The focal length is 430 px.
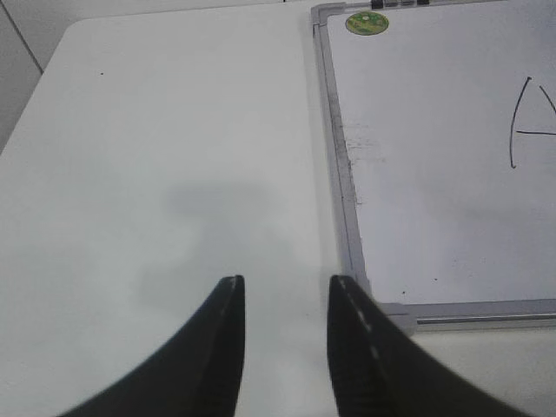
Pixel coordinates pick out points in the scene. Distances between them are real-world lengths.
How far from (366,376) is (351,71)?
0.464 meters

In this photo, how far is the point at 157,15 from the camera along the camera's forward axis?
637 millimetres

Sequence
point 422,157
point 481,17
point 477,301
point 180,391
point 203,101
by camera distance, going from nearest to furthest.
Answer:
point 180,391 < point 477,301 < point 422,157 < point 203,101 < point 481,17

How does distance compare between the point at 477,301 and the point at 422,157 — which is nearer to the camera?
the point at 477,301

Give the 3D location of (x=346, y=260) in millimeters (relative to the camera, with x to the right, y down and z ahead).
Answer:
(55, 53, 349)

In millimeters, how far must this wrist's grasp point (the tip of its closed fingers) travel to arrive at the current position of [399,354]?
46

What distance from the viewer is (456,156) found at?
40.6 centimetres

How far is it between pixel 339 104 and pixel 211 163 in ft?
0.503

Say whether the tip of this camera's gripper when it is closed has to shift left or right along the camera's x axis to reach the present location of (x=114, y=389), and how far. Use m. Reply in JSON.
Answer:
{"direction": "left", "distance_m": 0.028}

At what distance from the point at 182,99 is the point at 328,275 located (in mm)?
287

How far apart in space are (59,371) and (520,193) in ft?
1.304

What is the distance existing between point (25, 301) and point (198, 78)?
31.1 cm

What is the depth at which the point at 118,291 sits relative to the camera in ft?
1.163

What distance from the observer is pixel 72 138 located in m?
0.479

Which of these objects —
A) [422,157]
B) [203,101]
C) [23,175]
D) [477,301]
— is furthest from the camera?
[203,101]

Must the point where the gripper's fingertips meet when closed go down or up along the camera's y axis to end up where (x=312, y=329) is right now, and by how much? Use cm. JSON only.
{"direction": "down", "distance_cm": 6.6}

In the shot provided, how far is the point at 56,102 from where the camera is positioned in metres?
0.523

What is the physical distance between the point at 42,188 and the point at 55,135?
0.081 m

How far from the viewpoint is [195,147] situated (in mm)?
456

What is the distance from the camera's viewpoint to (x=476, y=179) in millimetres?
387

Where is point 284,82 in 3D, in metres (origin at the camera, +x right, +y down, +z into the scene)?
(0.008, -0.136, 0.514)

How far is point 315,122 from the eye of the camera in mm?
465

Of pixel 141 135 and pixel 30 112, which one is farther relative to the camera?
pixel 30 112

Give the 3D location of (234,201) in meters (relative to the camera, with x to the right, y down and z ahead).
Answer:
(-0.042, 0.006, 0.406)

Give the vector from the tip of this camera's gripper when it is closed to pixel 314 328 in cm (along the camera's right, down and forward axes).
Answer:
(2.4, 6.5, 20.1)

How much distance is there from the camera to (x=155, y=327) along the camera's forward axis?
332 mm

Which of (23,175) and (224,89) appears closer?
(23,175)
